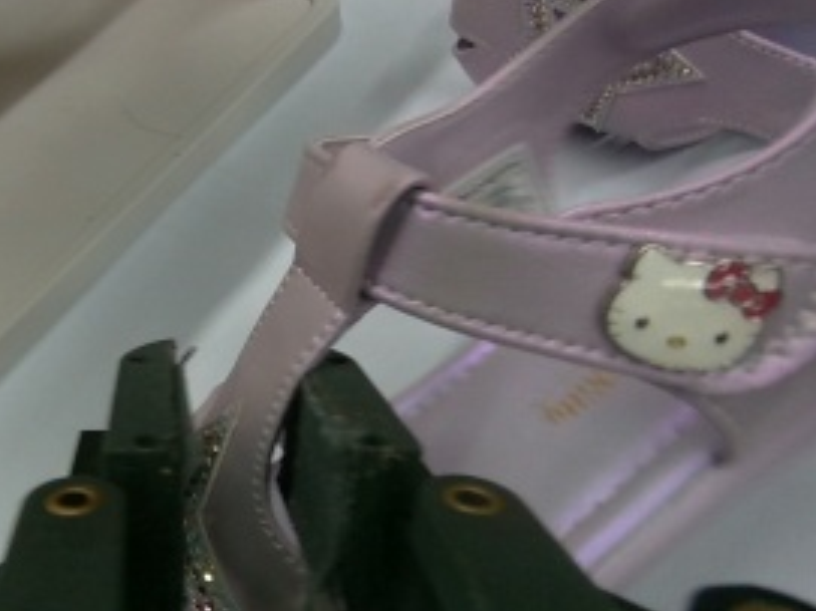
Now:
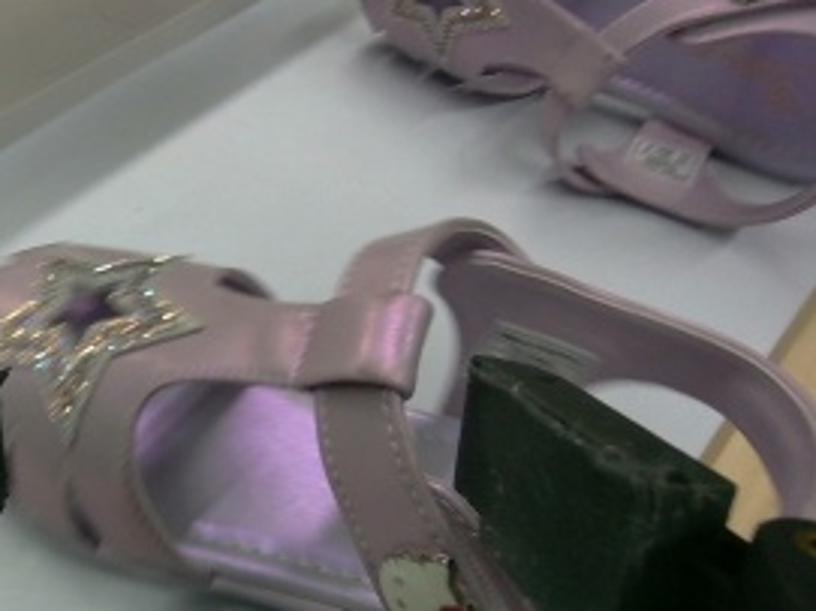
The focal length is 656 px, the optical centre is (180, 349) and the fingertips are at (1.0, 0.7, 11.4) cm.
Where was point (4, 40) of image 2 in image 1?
[36, 179]
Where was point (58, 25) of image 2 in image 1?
[93, 147]
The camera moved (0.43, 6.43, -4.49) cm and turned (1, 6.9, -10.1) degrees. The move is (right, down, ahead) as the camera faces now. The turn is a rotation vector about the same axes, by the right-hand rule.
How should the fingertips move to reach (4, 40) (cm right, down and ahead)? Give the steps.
In image 1: (36, 179)
Lens distortion: small
Corrected for the turn = (36, 179) rotated by (-1, -6.9, 10.1) degrees = (-16, 156)
Shift in y = 156 - 40 = 116 px
Pixels from centre = 156 - 349 = -193 px
Depth = (focal length * move down - pixels from centre * move ahead) / shift = (656 * 6.43 - (-193) * (-4.49)) / 116 = (4218.08 - 866.57) / 116 = 3351.51 / 116 = 28.9 cm
Right of the camera = (x - centre x) * depth / focal length = (4 - 180) * 28.9 / 656 = -7.8 cm
Down from the camera = (y - centre y) * depth / focal length = (40 - 349) * 28.9 / 656 = -13.6 cm
Offset = (right, down, depth) - fingertips = (-7.8, -13.6, 28.9) - (1.0, 0.7, 11.4) = (-8.8, -14.3, 17.5) cm
Between the fingers? no
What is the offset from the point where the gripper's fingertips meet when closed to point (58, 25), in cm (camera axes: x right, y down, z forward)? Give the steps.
In image 1: (93, 147)
Lens distortion: small
Corrected for the turn = (93, 147) rotated by (-1, -6.9, 10.1) degrees = (49, 136)
Shift in y = 136 - 25 = 111 px
Pixels from centre = 136 - 349 = -213 px
Depth = (focal length * move down - pixels from centre * move ahead) / shift = (656 * 6.43 - (-213) * (-4.49)) / 111 = (4218.08 - 956.37) / 111 = 3261.71 / 111 = 29.4 cm
Right of the camera ~ -5.5 cm
Down from the camera ~ -14.7 cm
Offset = (right, down, depth) - fingertips = (-5.5, -14.7, 29.4) - (1.0, 0.7, 11.4) = (-6.5, -15.4, 18.0) cm
Between the fingers? no
